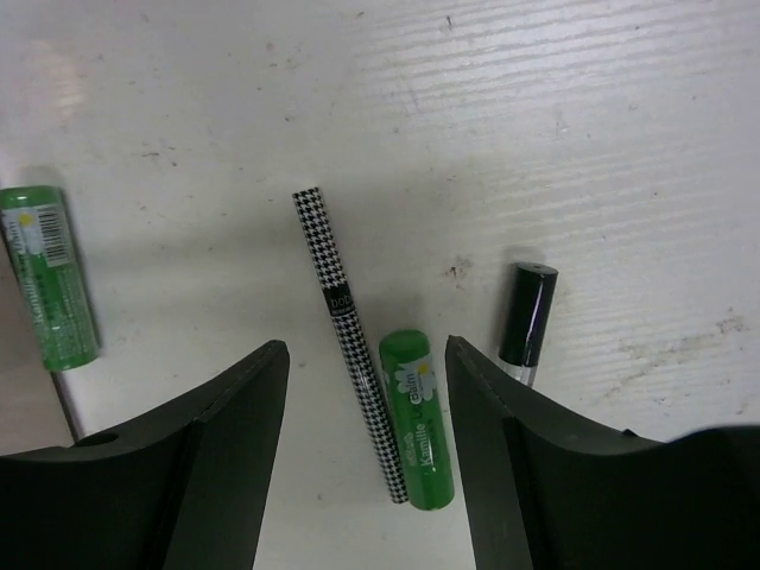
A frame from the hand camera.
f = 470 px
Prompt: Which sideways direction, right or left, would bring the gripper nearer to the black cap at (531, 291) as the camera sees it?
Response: right

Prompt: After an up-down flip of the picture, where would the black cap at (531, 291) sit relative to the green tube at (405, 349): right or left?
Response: right

